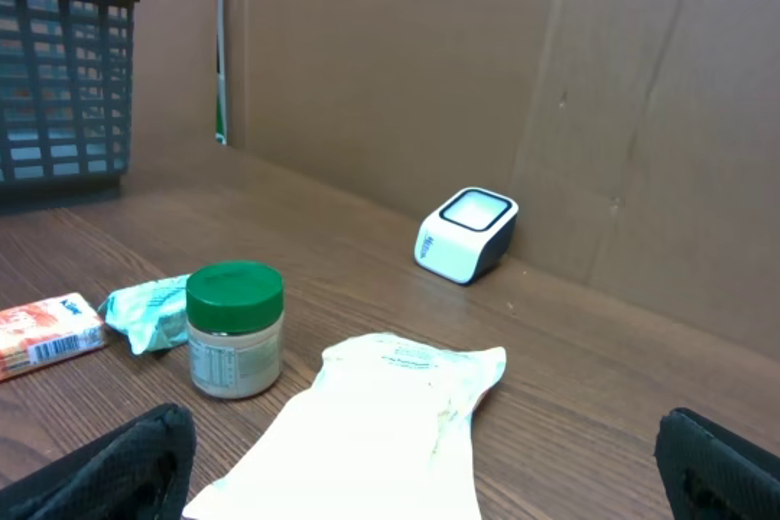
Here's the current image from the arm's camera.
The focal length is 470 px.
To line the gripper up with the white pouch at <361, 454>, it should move 47 millimeters to the left and 160 millimeters down.
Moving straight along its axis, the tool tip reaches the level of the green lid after 217 millimeters.
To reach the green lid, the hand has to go left.
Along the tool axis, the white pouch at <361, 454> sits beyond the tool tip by 141 millimeters.
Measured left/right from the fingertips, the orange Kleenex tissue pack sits 290 millimeters to the left.
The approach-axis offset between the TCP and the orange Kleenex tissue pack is 213 millimeters.
